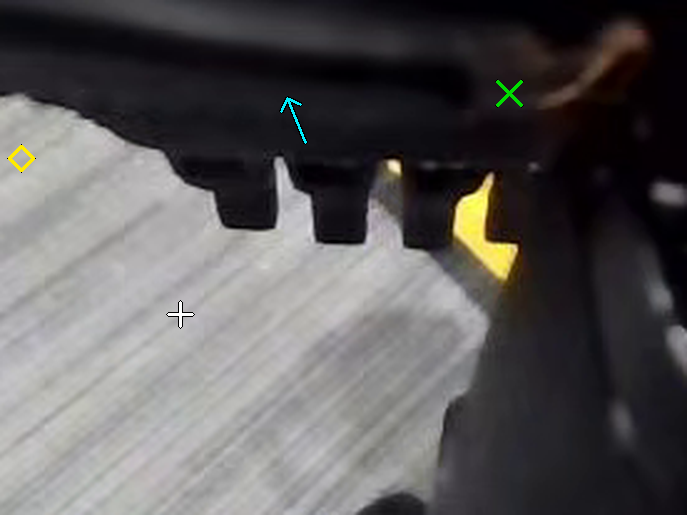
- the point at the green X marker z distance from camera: 5.7 cm.
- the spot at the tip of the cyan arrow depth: 6.2 cm.
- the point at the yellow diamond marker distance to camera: 68.5 cm.
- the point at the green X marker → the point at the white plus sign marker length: 61.8 cm.
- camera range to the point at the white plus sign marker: 65.2 cm.
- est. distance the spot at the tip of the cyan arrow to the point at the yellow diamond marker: 68.7 cm.
